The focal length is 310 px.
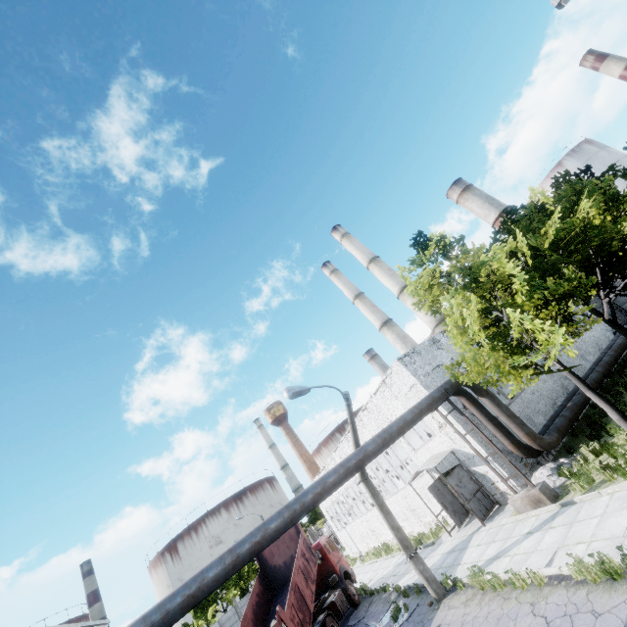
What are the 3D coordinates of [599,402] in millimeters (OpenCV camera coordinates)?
(8996, 2793, 9875)

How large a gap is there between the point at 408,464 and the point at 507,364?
2487 cm

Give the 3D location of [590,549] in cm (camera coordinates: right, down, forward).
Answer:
(690, 587, 782)

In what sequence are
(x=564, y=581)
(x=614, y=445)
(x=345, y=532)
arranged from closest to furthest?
(x=564, y=581) → (x=614, y=445) → (x=345, y=532)

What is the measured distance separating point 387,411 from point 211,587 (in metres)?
13.4

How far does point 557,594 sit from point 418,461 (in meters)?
11.4

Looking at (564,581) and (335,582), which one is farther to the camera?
(335,582)

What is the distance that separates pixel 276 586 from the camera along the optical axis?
17.2 metres

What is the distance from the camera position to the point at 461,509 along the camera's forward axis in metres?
16.7

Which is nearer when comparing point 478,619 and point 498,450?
point 478,619

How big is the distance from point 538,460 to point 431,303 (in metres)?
9.40

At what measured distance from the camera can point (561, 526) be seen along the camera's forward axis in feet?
31.4

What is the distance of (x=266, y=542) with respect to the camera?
892 cm

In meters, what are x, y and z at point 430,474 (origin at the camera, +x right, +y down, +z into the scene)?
(6.70, 9.22, 17.94)

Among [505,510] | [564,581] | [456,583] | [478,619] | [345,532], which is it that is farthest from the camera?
[345,532]

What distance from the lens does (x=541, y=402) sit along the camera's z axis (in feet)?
56.1

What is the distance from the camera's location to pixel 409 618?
11867mm

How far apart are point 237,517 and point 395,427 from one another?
31.2 meters

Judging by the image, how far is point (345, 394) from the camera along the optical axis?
465 inches

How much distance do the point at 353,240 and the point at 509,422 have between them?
1392 inches

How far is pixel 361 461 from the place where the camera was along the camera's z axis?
10.9 meters

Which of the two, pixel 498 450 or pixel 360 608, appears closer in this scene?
pixel 498 450

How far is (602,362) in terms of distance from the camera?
17188 millimetres
